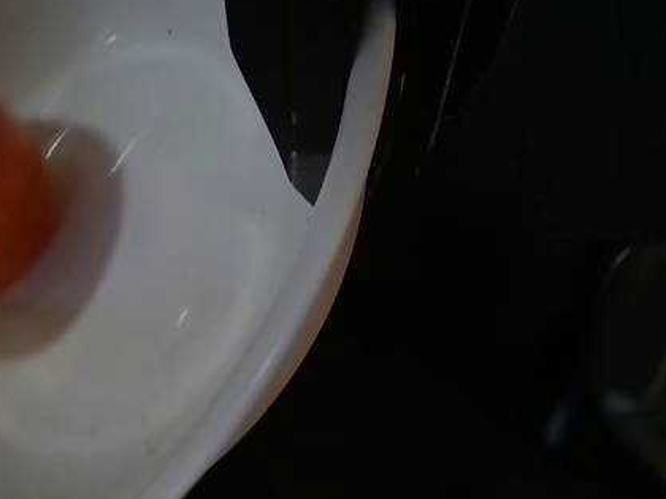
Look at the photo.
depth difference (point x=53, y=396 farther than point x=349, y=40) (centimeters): 6.8
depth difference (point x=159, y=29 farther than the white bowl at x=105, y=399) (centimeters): 2.0
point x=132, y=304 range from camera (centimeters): 14.0
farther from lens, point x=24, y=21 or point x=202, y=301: point x=24, y=21
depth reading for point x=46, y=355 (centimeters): 14.4
